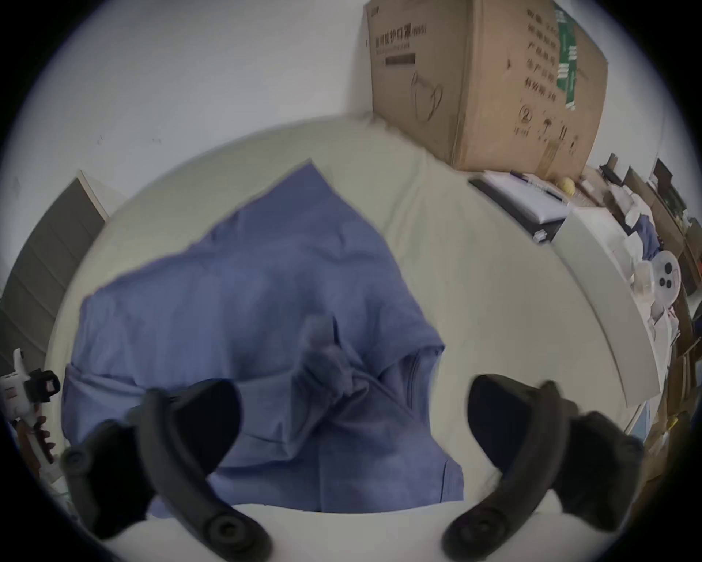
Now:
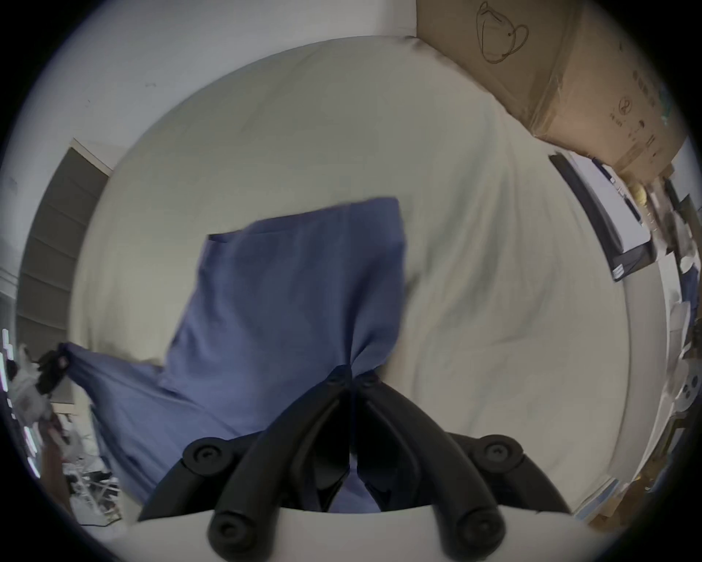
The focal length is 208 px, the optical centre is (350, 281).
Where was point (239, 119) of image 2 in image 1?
[239, 179]
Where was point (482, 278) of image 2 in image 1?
[409, 250]
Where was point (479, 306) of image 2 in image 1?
[410, 264]
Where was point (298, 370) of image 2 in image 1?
[285, 315]
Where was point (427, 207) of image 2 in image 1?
[369, 219]
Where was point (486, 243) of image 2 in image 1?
[410, 232]
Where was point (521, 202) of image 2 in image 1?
[437, 209]
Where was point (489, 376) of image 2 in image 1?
[432, 306]
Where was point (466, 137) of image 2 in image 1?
[397, 180]
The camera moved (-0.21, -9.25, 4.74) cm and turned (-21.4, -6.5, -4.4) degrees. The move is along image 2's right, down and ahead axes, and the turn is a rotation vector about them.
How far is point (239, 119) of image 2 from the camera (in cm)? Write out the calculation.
Match in image 1: (239, 179)
Lens distortion: too large to triangulate
Depth ≈ 21.1 cm
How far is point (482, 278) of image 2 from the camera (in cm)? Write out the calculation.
Match in image 1: (409, 250)
Lens distortion: too large to triangulate
Depth ≈ 11.9 cm
